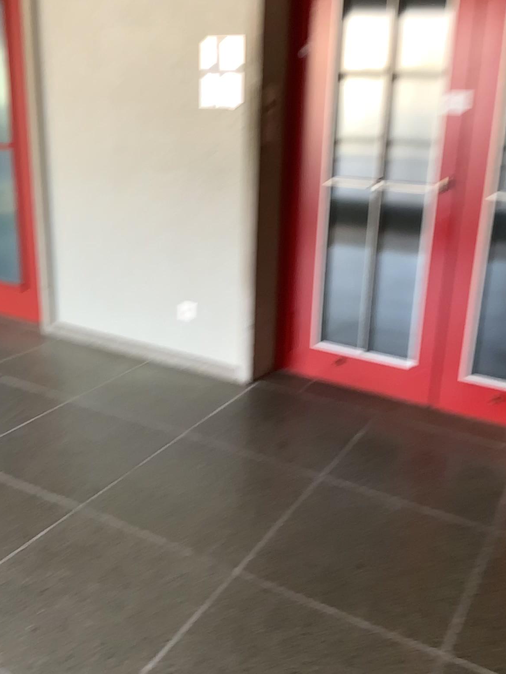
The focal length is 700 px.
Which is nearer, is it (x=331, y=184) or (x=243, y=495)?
(x=243, y=495)

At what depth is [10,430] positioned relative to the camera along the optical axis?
122 inches

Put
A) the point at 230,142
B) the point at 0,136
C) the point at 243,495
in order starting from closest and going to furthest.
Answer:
the point at 243,495, the point at 230,142, the point at 0,136

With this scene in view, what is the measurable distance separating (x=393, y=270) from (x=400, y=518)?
51.7 inches

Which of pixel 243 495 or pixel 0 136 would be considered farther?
pixel 0 136

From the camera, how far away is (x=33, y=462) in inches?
112

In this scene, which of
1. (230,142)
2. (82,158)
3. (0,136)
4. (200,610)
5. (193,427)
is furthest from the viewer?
(0,136)

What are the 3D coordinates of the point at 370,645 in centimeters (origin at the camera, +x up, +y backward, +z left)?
(-87, -199, -33)

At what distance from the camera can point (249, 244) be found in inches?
140

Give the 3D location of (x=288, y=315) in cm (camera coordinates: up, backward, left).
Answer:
(11, -379, -19)

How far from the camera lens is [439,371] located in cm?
347

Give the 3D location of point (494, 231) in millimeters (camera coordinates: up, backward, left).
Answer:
(477, -3141, -1085)

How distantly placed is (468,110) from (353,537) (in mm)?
1893

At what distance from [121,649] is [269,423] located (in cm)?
146

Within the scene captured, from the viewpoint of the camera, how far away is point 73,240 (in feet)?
13.6

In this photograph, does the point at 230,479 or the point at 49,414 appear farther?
the point at 49,414

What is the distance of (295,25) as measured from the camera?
3286 millimetres

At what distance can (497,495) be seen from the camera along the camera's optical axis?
2749 millimetres

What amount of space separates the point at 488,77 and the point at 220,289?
64.2 inches

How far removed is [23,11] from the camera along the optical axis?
388cm

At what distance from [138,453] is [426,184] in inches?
69.8

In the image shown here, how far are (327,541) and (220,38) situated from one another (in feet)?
7.63

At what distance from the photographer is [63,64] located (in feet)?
12.5
